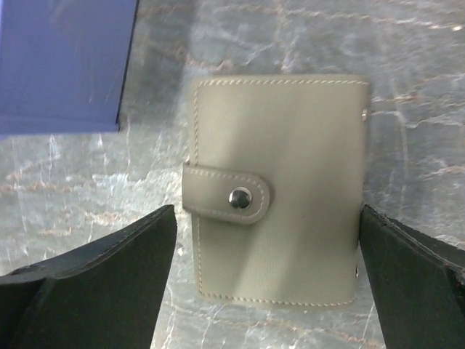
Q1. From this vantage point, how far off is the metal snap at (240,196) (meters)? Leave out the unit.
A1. 0.135

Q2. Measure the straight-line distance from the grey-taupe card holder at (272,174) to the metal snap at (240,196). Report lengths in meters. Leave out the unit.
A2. 0.017

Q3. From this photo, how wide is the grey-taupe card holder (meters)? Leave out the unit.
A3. 0.079

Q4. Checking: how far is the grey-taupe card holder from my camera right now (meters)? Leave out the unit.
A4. 0.136

